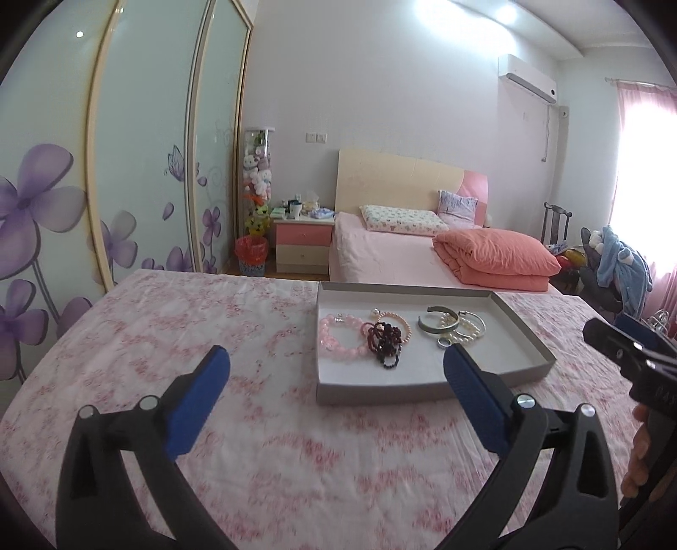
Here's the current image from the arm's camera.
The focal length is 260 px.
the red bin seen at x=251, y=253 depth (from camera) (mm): 1909
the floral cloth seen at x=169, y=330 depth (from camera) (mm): 307
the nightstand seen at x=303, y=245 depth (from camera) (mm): 2044
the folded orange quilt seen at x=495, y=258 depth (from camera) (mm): 1154
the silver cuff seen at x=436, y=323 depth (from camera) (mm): 385
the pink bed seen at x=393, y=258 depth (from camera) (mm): 1453
